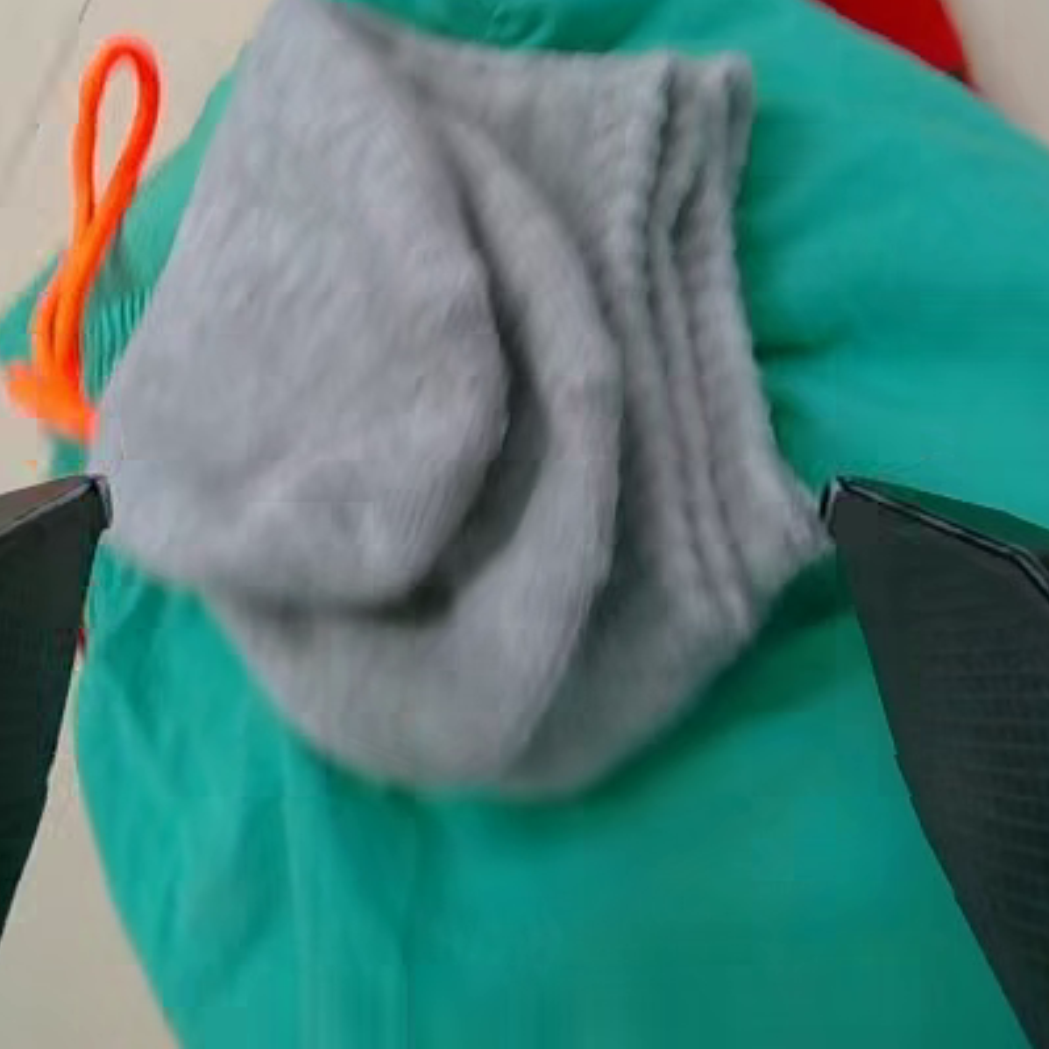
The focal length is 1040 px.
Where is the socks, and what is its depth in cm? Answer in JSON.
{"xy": [442, 421], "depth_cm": 10.9}
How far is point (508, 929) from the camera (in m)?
0.13
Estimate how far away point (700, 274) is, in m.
0.12
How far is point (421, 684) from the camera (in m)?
0.11
